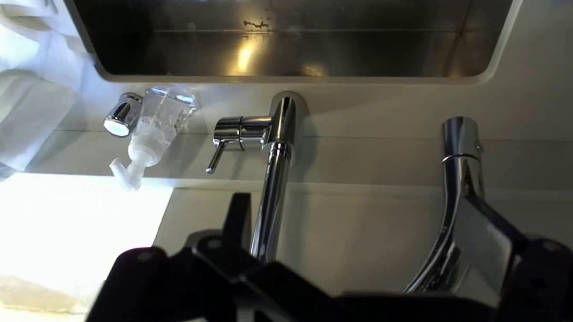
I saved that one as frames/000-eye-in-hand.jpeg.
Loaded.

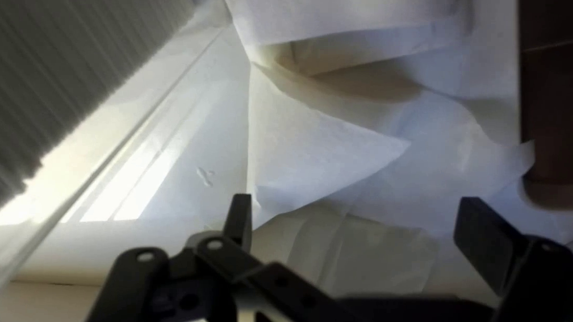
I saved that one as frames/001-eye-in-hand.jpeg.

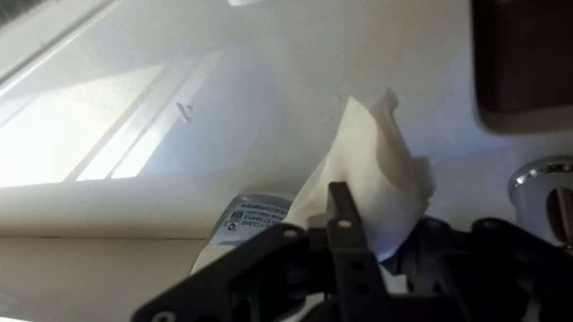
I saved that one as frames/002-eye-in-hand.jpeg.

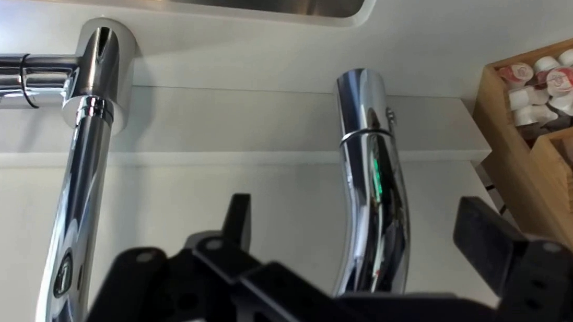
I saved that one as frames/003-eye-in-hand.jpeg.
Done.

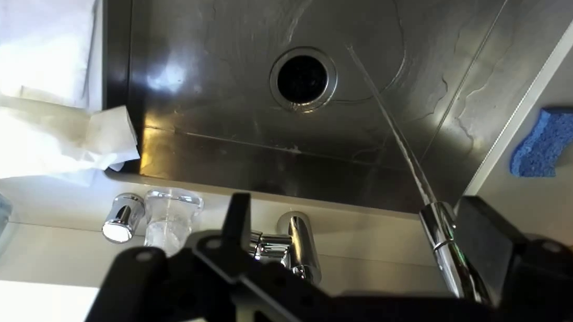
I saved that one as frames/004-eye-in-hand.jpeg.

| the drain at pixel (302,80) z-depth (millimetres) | 665 |
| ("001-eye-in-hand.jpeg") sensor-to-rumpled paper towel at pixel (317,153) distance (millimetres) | 170 |
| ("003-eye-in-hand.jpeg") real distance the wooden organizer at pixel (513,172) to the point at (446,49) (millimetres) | 203 |
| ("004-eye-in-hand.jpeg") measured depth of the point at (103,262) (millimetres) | 525 |
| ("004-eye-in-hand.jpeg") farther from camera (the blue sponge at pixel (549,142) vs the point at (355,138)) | point at (355,138) |
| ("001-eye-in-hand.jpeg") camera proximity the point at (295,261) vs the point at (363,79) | point at (363,79) |
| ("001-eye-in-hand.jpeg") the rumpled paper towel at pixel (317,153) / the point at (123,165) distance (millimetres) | 162 |
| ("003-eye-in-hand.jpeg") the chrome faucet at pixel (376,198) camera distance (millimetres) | 175 |
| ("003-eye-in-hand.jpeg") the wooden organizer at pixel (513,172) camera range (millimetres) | 549 |
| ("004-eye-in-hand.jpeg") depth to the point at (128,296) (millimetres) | 90 |
